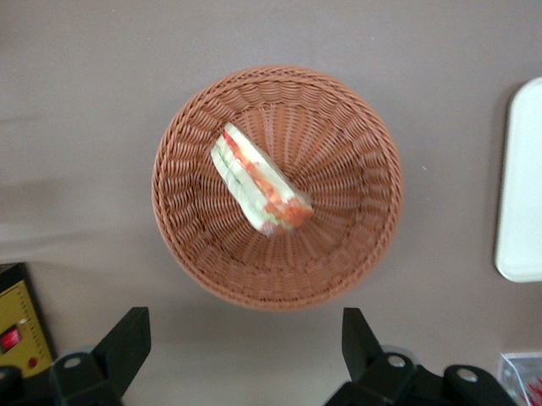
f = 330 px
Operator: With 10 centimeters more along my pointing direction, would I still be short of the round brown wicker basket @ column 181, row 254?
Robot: yes
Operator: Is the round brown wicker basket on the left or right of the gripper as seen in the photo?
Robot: left
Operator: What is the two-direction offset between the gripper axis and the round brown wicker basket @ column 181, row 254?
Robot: left: 10.0 centimeters, then down: 4.5 centimeters
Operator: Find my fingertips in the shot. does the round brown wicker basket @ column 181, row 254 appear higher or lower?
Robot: higher
